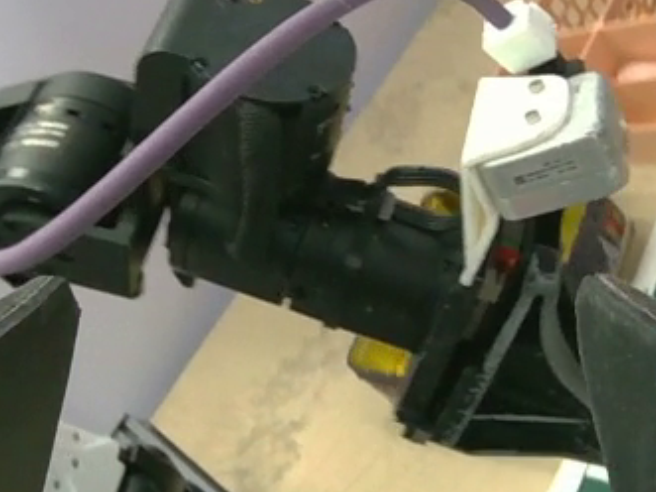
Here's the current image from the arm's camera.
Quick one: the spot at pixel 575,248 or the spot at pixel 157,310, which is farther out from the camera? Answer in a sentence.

It would be the spot at pixel 157,310.

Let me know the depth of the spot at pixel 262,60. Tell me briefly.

0.247 m from the camera.

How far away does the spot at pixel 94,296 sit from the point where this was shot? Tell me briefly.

Approximately 0.899 m.

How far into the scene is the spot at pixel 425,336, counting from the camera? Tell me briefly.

Close to 0.320 m.

